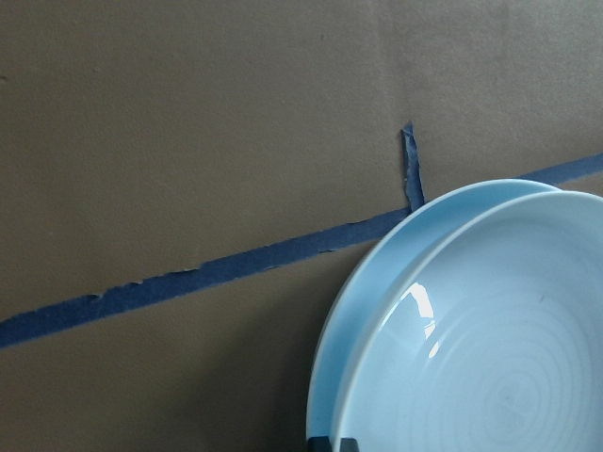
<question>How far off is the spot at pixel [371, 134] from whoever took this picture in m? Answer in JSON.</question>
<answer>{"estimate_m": 0.187}</answer>
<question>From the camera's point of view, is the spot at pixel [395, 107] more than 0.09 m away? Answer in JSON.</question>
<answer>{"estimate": true}</answer>
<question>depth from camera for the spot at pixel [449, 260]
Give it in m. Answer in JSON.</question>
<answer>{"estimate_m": 0.176}</answer>
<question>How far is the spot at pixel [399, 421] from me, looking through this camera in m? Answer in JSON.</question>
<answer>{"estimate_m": 0.179}</answer>
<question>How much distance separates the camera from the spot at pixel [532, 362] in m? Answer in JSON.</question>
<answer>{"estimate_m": 0.197}</answer>
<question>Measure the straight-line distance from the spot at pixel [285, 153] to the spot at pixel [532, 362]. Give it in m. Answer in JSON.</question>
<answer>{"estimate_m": 0.142}</answer>
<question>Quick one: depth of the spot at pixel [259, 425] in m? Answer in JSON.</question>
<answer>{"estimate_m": 0.177}</answer>
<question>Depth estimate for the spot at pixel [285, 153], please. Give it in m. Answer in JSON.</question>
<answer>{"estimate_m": 0.175}</answer>
